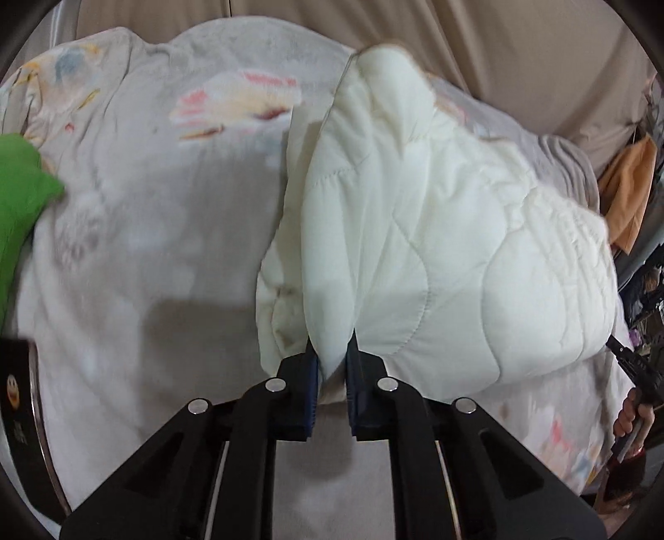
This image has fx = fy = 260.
Q: Let me know the depth of pixel (426, 301). [cm]
A: 14.8 centimeters.
Q: Measure how far pixel (121, 303) and pixel (512, 342) are from each other. [cm]
A: 27.8 centimeters.
Q: Is the camera closer to pixel (409, 320) than to pixel (361, 377)? True or false?
A: False.
